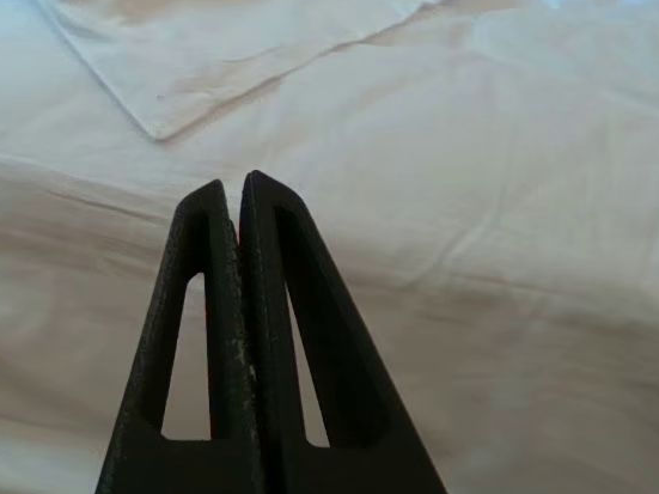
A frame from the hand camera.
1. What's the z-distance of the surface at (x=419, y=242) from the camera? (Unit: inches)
17.6 in.
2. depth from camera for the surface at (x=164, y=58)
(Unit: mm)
464 mm.
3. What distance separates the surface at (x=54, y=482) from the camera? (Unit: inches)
20.5 in.
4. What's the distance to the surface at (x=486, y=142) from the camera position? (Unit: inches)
19.2 in.
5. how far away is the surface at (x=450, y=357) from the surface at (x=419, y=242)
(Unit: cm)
7.6 cm.
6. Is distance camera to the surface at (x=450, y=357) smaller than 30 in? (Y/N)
Y.
